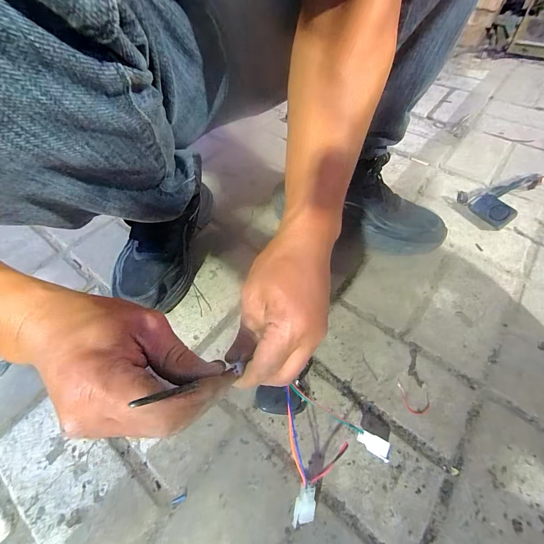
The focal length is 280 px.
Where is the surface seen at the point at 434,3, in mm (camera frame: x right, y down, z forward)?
(147, -242, 256)

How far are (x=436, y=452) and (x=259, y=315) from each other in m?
0.253

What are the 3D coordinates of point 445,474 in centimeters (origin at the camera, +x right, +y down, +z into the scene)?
(17.4, 20.3, 28.3)

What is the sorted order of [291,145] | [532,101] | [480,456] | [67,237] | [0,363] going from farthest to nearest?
[532,101], [67,237], [0,363], [480,456], [291,145]

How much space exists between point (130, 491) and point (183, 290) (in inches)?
9.22

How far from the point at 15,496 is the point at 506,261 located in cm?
68.7

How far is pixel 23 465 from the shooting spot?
11.70 inches

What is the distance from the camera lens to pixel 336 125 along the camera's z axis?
226 millimetres

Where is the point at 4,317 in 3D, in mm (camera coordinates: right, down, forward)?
(-156, 26, 165)

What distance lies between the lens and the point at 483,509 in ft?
0.873

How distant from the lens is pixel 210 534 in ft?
0.863

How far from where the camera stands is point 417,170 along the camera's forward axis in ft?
1.913

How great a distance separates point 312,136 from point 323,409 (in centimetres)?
28.4

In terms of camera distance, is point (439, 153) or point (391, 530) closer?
point (391, 530)

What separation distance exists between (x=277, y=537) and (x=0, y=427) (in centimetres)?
32.6

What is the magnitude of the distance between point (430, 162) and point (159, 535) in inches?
28.79

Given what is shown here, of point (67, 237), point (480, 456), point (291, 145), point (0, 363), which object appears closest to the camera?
point (291, 145)

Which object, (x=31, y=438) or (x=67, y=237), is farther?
(x=67, y=237)

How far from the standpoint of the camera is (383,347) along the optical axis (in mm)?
368

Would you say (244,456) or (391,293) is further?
(391,293)

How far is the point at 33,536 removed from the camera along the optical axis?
265 millimetres

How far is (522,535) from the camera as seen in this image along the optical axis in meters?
0.254

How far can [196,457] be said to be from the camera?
0.980 ft
